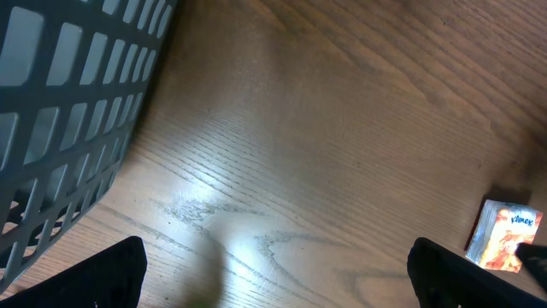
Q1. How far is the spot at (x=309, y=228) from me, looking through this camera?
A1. 0.318 meters.

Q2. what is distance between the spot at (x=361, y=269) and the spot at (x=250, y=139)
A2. 0.205 meters.

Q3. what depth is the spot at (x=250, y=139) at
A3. 0.292 meters.

